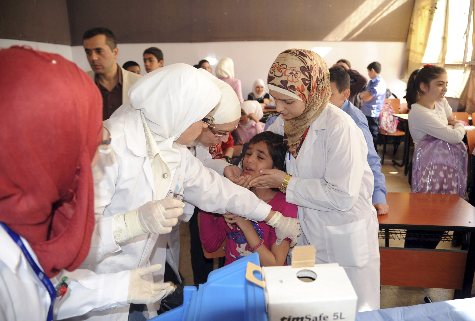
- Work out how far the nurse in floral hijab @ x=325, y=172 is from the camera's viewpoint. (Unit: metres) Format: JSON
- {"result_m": 1.33}
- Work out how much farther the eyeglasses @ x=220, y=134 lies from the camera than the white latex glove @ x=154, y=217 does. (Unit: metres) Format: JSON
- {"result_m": 0.49}
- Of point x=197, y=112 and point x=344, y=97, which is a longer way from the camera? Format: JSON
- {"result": "point x=344, y=97"}
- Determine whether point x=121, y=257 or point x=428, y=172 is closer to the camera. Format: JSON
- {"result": "point x=121, y=257"}
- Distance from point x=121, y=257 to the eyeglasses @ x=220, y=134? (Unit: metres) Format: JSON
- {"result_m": 0.61}
